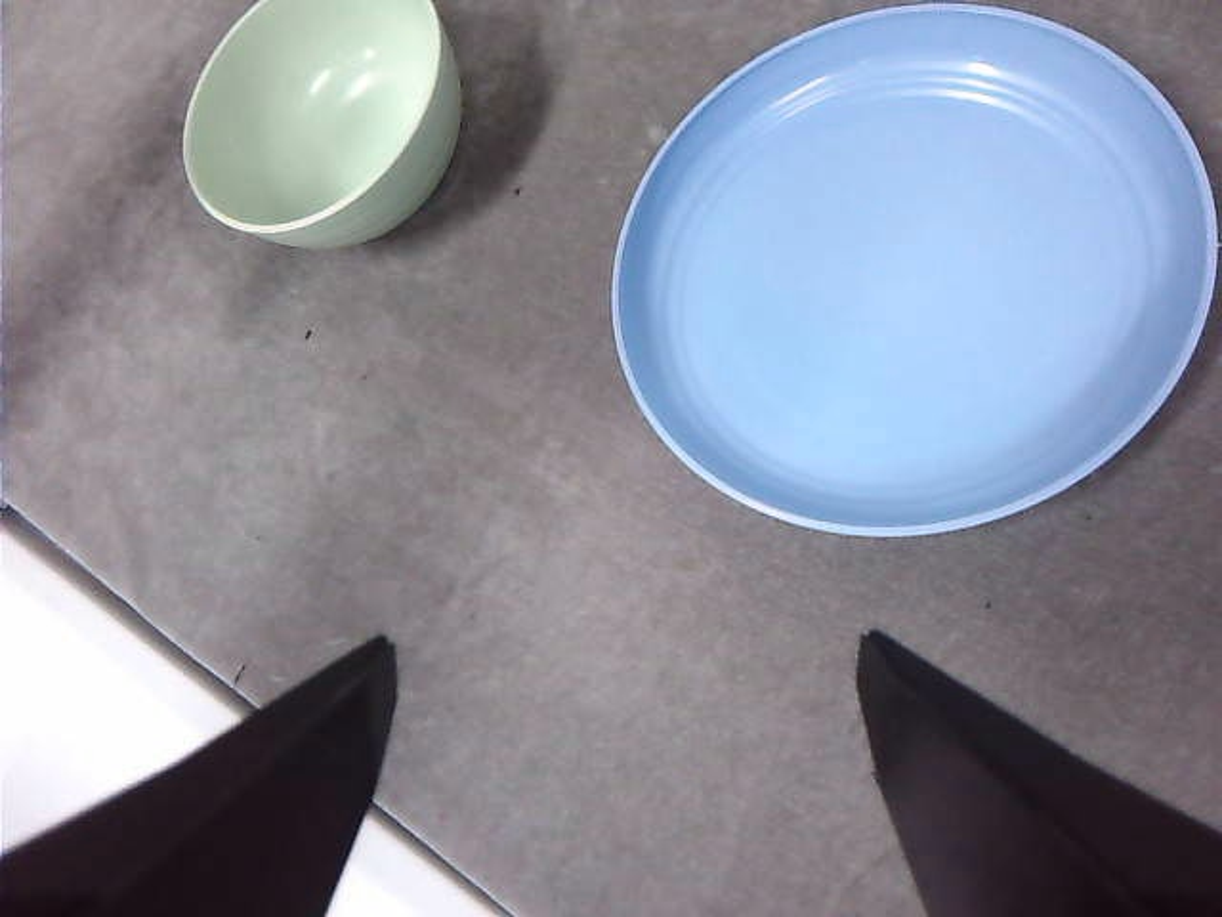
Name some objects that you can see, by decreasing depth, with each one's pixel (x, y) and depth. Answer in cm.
- light green cup: [312, 123], 43.8 cm
- light blue plate: [928, 268], 32.0 cm

